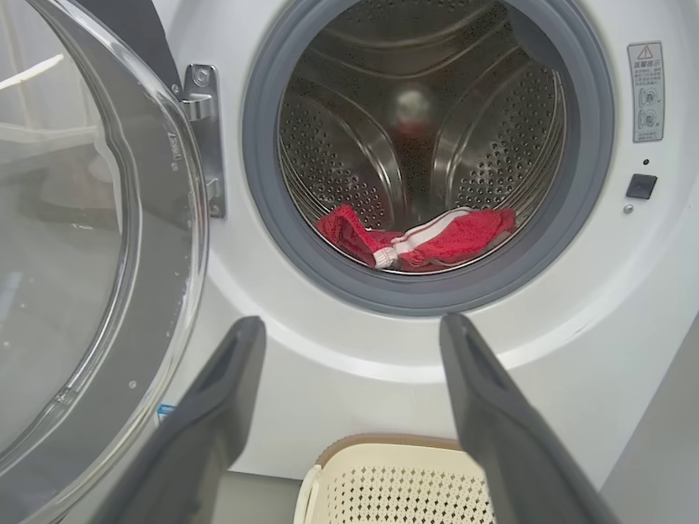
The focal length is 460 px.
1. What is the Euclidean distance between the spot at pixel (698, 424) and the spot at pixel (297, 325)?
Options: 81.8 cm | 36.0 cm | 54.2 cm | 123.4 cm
81.8 cm
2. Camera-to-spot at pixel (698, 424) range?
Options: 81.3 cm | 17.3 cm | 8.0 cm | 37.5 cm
81.3 cm
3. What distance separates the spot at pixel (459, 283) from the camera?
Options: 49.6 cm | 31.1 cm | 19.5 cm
49.6 cm
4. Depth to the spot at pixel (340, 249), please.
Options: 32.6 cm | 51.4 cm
51.4 cm
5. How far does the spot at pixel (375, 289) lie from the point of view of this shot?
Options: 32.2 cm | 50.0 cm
50.0 cm
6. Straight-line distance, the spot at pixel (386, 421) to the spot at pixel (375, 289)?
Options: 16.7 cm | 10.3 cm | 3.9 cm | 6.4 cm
16.7 cm
